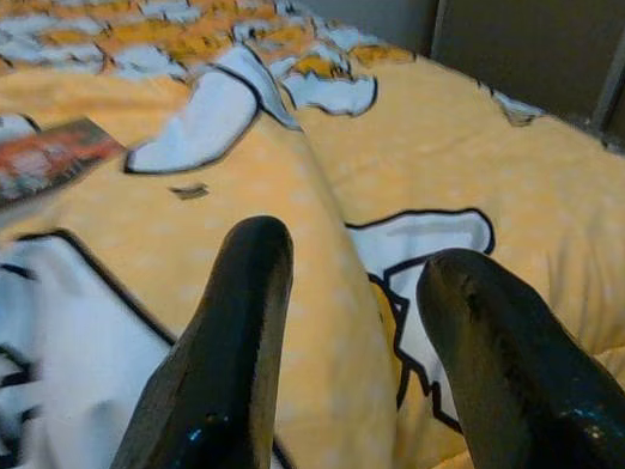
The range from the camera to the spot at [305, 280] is 10.2 inches.
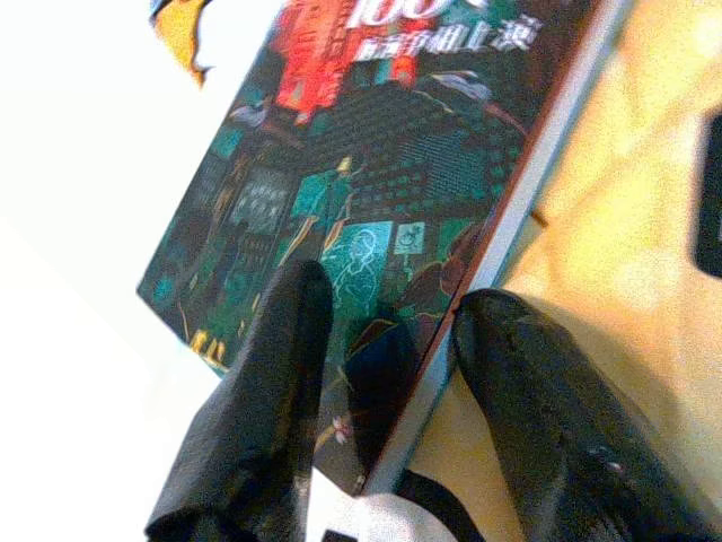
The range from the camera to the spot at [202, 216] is 6.8 inches.
